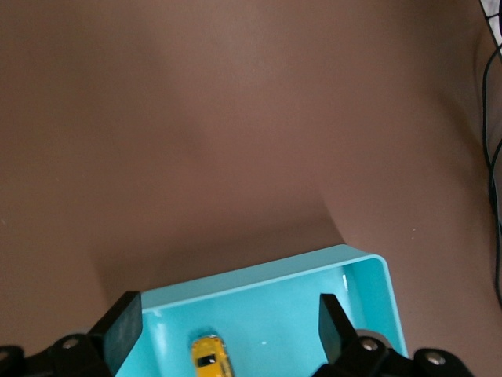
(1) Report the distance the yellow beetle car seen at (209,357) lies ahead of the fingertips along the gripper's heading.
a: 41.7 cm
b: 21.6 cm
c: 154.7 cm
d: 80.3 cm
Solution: b
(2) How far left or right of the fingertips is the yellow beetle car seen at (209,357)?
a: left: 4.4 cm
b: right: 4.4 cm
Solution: a
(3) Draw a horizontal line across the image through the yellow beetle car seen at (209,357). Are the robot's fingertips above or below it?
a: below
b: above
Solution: b
